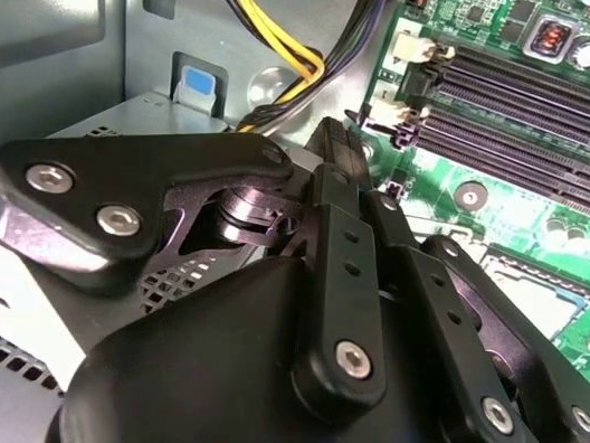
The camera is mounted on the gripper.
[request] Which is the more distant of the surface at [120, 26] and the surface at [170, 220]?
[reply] The surface at [120, 26]
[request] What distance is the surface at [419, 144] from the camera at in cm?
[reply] 15.7cm
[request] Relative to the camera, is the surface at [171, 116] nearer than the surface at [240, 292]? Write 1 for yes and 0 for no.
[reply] 0
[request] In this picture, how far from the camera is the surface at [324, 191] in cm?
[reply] 11.9cm
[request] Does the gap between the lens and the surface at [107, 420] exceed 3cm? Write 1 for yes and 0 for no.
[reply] 1
